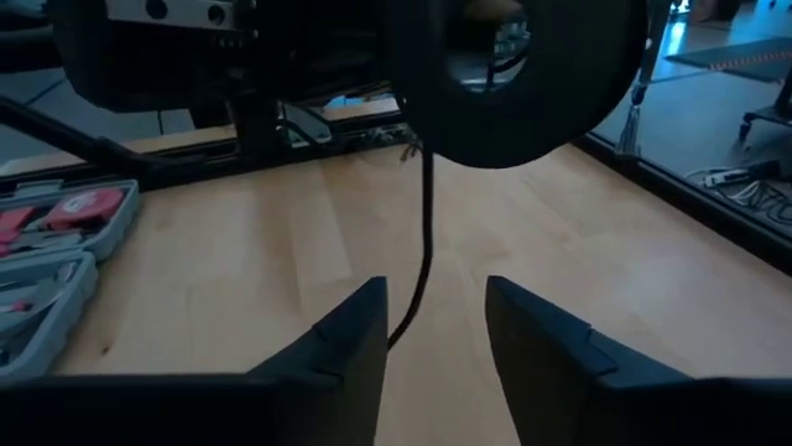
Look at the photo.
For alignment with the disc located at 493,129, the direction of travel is right.
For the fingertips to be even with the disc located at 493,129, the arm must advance 1.6 centimetres.
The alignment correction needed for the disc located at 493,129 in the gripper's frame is 1.5 centimetres right and 4.1 centimetres up.
